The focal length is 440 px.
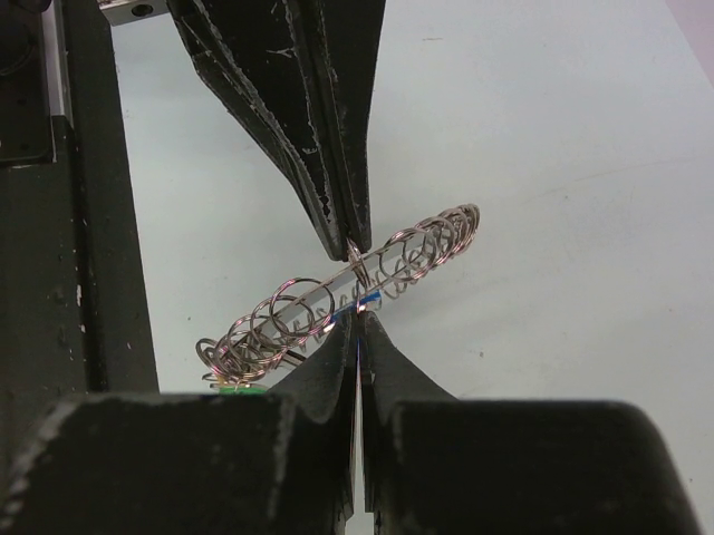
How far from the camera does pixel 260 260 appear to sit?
0.346 metres

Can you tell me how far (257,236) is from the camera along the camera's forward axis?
352 millimetres

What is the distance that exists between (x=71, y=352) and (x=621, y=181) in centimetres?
53.3

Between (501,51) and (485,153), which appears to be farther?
(501,51)

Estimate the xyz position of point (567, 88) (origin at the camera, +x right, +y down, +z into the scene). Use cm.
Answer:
(23.5, -20.9, 49.5)

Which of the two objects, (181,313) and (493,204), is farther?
(493,204)

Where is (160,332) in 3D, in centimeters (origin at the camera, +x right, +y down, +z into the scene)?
(-14.6, 4.5, 31.3)

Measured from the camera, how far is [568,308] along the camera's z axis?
401 mm

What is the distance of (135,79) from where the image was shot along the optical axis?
0.371 m

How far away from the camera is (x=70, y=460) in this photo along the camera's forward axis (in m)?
0.031

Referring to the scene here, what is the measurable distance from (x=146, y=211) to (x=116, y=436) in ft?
1.134

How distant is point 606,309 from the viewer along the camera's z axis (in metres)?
0.411

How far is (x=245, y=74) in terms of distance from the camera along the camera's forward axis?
9.6 centimetres

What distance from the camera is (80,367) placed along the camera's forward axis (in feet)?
0.959

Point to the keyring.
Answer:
[418, 251]

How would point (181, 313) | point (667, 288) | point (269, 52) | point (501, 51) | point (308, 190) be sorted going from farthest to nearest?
point (501, 51), point (667, 288), point (181, 313), point (308, 190), point (269, 52)

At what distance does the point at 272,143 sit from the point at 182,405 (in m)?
0.122

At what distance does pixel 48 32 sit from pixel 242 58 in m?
0.395
